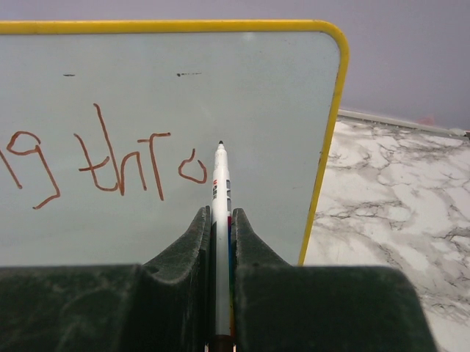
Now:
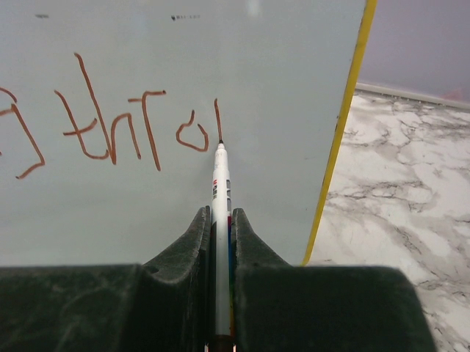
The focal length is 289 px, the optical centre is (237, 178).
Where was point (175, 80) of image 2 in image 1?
[179, 123]
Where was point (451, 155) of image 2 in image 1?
[426, 176]
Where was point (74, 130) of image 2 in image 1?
[88, 166]
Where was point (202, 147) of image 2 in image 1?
[201, 179]
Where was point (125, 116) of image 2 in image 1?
[134, 154]
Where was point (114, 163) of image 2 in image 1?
[122, 194]
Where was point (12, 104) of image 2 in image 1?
[36, 145]
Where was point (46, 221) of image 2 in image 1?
[56, 248]
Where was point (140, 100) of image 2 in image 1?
[148, 140]
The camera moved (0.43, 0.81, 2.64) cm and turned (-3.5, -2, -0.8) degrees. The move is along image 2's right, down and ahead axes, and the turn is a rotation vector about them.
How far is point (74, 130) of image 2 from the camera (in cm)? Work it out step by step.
In image 1: (88, 166)
Lens distortion: small
Without the rotation = (88, 166) rotated by (3.5, 2, 0.8) degrees = (100, 147)
Disparity in x = 100 - 74 = 26 px
Pixels from centre = 100 - 237 = -137 px
Depth = (focal length × move right - pixels from centre × move ahead) / disparity = (289 × 0.43 - (-137) × 2.64) / 26 = (124.27 - (-361.68)) / 26 = 485.95 / 26 = 18.7 cm
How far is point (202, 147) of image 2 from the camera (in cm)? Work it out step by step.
In image 1: (201, 179)
Lens distortion: small
Without the rotation = (201, 179) rotated by (3.5, 2, 0.8) degrees = (211, 161)
Disparity in y = 161 - 147 = 14 px
Pixels from centre = 161 - 178 = -17 px
Depth = (focal length × move down - pixels from centre × move ahead) / disparity = (289 × 0.81 - (-17) × 2.64) / 14 = (234.09 - (-44.88)) / 14 = 278.97 / 14 = 19.9 cm
